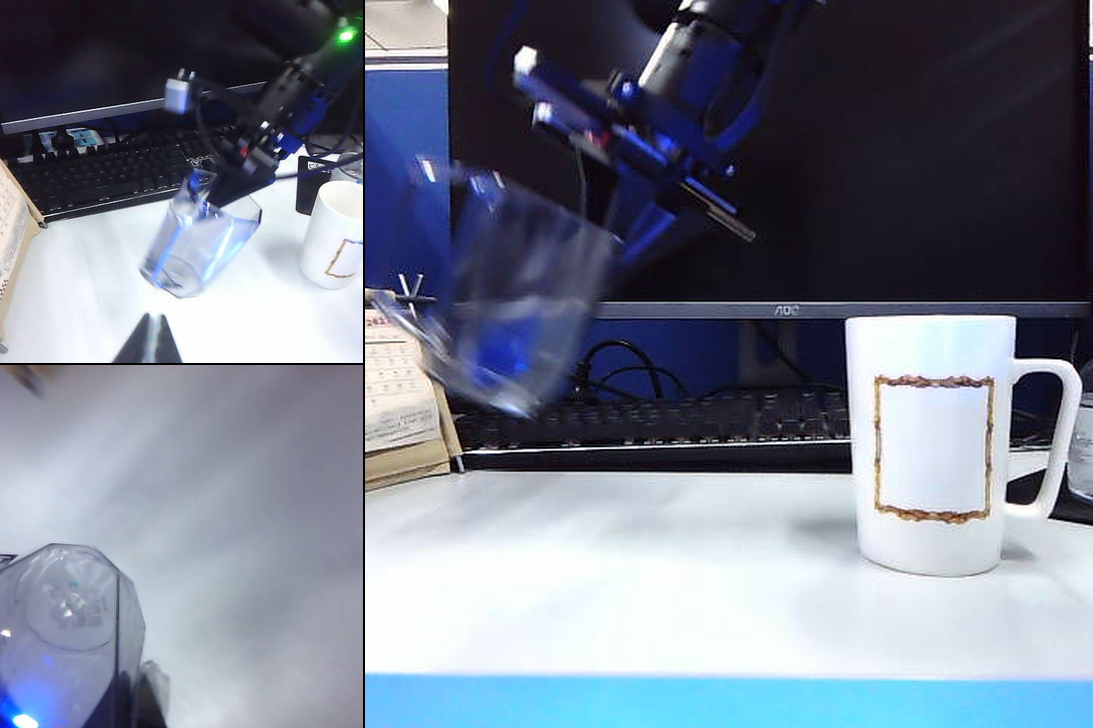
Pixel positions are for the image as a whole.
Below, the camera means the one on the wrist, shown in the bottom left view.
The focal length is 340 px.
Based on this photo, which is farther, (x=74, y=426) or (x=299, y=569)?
(x=74, y=426)

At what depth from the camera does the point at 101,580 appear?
0.174 m

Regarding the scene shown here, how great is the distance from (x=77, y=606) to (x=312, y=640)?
5.47 inches

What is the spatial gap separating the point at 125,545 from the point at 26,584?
3.41 inches

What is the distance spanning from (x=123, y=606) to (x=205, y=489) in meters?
0.099

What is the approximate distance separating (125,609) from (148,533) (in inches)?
2.85

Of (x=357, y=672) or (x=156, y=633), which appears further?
(x=156, y=633)

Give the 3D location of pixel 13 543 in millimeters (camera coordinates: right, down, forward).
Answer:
(-134, -2, 268)

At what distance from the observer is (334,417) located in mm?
209

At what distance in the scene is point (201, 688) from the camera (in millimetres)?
228

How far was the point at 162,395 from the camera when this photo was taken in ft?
0.783

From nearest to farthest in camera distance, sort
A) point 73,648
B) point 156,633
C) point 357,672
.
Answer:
point 73,648
point 357,672
point 156,633

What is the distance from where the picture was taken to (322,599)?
210mm

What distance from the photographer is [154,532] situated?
9.35 inches

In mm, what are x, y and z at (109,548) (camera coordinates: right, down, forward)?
(-52, 1, 246)

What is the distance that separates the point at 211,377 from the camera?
9.04 inches

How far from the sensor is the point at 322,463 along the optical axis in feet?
0.691
